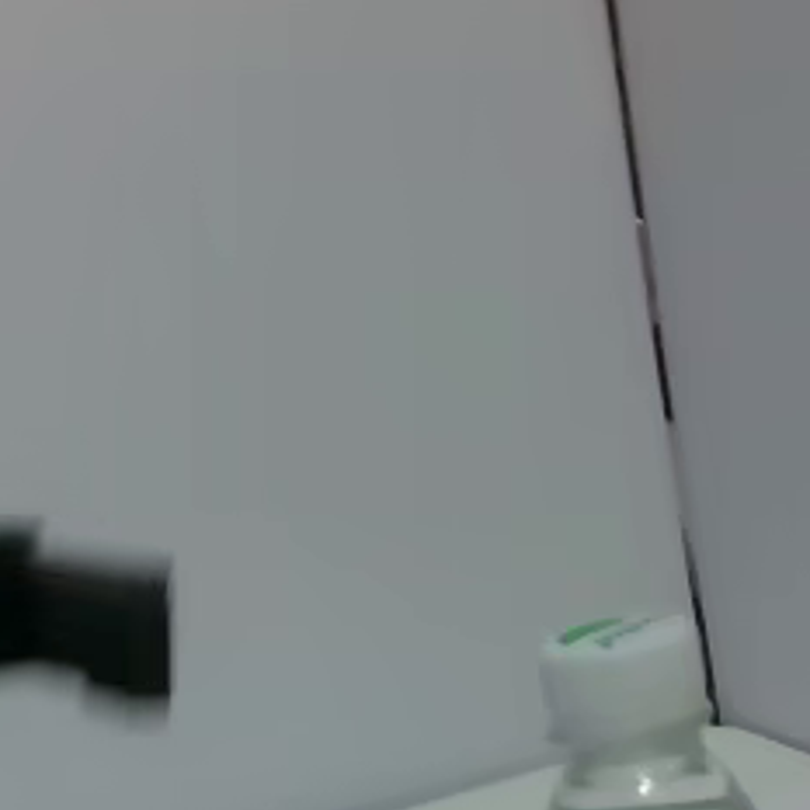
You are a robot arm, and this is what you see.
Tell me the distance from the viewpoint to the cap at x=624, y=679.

It's 41.0 cm away.

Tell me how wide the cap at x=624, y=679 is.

I'd estimate 3.1 cm.

